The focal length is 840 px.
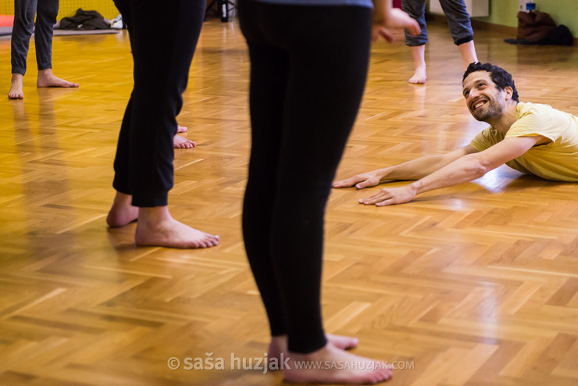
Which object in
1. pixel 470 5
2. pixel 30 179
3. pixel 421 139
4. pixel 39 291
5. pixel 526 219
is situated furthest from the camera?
pixel 470 5

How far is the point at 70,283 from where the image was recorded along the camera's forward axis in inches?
73.3

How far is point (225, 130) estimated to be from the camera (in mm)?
3637

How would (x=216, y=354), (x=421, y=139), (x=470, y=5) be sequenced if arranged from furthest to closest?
(x=470, y=5)
(x=421, y=139)
(x=216, y=354)

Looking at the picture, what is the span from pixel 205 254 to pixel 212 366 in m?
0.62

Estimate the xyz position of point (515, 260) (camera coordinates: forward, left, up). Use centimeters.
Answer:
(196, -53, -16)

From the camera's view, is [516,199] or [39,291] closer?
[39,291]

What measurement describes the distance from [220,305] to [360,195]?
0.96 m

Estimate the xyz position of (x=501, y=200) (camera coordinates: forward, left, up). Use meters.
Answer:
(2.50, -0.63, -0.02)

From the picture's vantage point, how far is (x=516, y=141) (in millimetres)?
2531

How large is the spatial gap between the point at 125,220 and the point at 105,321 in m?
0.68

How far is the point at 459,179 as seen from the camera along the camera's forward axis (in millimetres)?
2547

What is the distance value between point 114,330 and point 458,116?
2.57m

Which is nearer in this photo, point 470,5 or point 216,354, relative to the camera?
point 216,354

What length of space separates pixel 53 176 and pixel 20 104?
175 centimetres

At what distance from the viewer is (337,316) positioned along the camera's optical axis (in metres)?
1.64

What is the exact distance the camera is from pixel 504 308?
166 centimetres

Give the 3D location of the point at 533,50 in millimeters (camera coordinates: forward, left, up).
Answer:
(6742, -1962, 1146)

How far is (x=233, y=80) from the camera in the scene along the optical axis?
5.26 m

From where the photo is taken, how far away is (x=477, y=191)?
262cm

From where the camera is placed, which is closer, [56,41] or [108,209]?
[108,209]

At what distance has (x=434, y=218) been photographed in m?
2.32

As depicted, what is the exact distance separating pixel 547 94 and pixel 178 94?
2871mm
